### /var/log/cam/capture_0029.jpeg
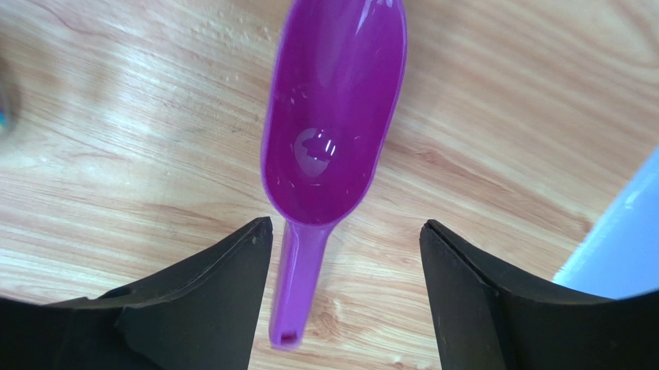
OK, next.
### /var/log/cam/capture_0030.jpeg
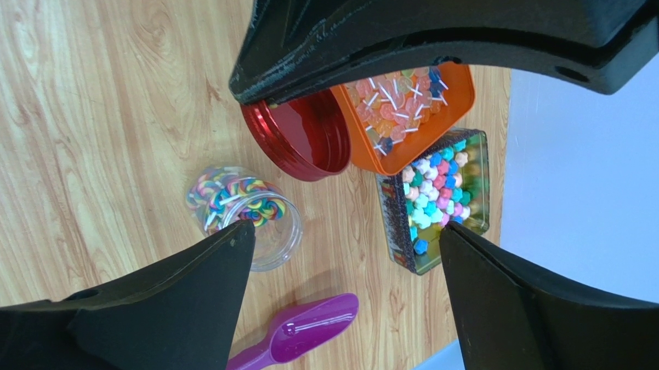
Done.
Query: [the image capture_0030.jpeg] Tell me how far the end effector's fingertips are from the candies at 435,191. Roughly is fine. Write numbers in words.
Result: four hundred seven millimetres
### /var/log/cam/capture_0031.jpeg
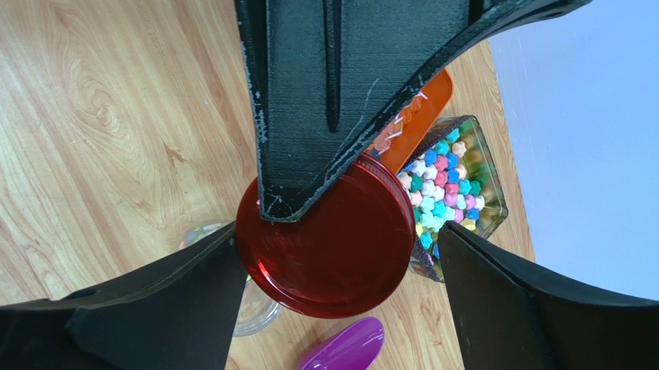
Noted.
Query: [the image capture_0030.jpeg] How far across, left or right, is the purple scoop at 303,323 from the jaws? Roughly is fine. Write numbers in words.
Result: left fifty millimetres
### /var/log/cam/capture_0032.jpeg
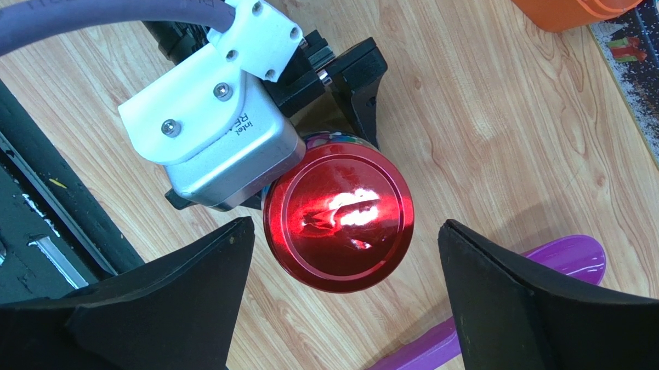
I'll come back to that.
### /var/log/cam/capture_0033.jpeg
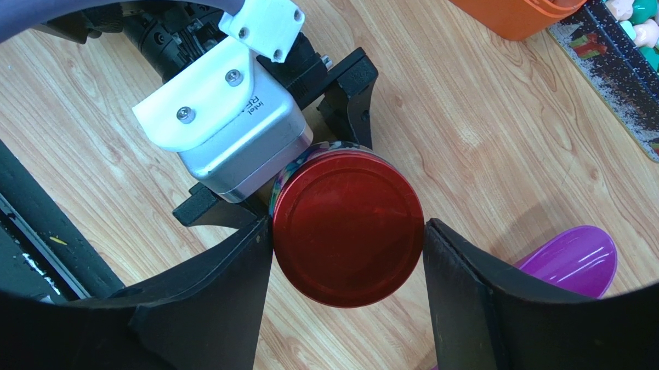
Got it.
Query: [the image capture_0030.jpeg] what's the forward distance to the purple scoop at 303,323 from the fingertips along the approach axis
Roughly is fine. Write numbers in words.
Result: sixty-four millimetres
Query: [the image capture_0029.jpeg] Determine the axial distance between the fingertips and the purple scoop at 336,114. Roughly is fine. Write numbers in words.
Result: sixty-five millimetres
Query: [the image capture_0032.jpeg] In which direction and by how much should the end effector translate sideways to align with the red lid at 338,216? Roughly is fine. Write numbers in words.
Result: left two millimetres
